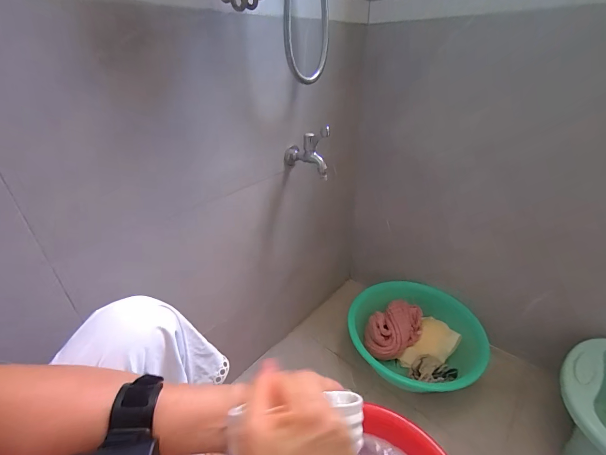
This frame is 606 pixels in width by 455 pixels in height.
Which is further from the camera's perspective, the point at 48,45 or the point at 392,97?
the point at 392,97

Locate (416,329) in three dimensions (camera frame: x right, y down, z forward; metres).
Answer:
(0.333, 0.299, 0.879)

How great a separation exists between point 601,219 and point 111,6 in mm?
1025

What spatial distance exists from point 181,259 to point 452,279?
77.4cm

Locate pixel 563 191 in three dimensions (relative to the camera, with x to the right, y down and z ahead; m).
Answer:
(0.645, -0.088, 0.744)

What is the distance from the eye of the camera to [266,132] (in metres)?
0.61

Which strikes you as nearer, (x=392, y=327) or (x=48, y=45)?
(x=48, y=45)

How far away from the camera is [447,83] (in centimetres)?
72.1

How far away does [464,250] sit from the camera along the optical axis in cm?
89.2

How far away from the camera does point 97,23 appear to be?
0.34 m

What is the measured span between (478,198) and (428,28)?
0.46m

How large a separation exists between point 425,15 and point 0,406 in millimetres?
953

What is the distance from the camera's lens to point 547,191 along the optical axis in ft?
2.50

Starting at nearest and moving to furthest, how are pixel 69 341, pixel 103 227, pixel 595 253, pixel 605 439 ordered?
pixel 69 341
pixel 103 227
pixel 605 439
pixel 595 253

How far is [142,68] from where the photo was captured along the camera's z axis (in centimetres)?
39.9

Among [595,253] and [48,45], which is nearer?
[48,45]

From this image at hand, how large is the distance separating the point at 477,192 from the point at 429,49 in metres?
0.40

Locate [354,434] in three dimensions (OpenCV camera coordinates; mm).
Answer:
(53, 215, 311)

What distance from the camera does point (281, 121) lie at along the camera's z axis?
618mm

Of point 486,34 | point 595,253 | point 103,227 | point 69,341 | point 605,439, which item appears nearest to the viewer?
point 69,341

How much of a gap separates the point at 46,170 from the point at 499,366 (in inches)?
42.83

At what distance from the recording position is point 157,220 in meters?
0.52

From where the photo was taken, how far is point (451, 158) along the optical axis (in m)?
0.82
